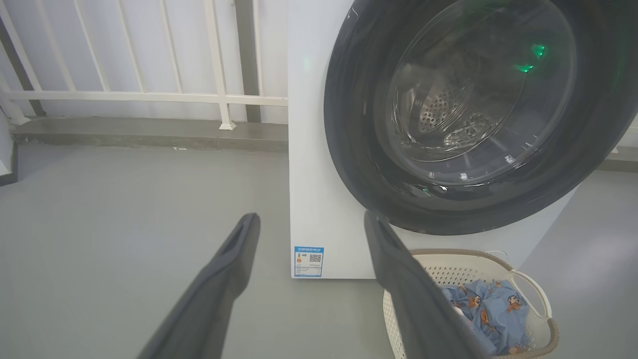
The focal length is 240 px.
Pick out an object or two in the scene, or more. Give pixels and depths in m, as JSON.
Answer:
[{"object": "white railing", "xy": [149, 94], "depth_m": 1.153}, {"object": "door", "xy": [349, 150], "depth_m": 0.393}]

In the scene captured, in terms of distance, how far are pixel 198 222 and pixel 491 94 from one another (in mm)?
837

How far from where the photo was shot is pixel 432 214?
1.518 ft

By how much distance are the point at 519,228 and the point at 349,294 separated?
1.388 ft

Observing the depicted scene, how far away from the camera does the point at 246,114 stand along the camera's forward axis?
1312 millimetres

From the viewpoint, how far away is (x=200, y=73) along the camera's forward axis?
1144 mm

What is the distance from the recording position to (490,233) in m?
0.548

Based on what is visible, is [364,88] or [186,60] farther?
[186,60]

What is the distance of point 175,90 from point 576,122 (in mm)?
1436

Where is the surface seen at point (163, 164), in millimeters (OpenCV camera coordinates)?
(-711, -130, 1104)

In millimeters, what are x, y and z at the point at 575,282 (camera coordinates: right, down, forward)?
(744, 262, 679)

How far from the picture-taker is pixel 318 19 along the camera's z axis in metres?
0.318

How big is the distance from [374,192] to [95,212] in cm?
93.5

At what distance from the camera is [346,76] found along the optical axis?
334 mm

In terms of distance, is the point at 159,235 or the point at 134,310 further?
the point at 159,235

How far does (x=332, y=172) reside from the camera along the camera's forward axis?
44.5 centimetres

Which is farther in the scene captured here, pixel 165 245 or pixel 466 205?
pixel 165 245

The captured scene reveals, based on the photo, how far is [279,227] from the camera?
31.56 inches
